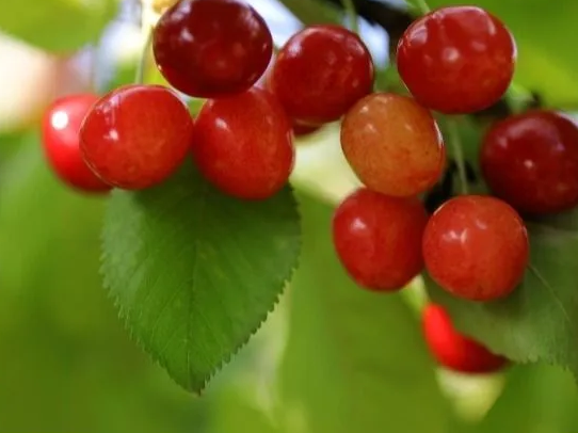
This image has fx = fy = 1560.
1. How wide should I open the fingers to get around the cherry at (456, 59), in centimeters? Roughly is fine. Reply in plain English.
In reality, the cherry at (456, 59) is 2cm wide.
2. How far off is the cluster of cherries from whoever took this picture, in centimeters? Roughly is fine. Reply in plain English.
Seen from the camera, the cluster of cherries lies at a depth of 26cm.
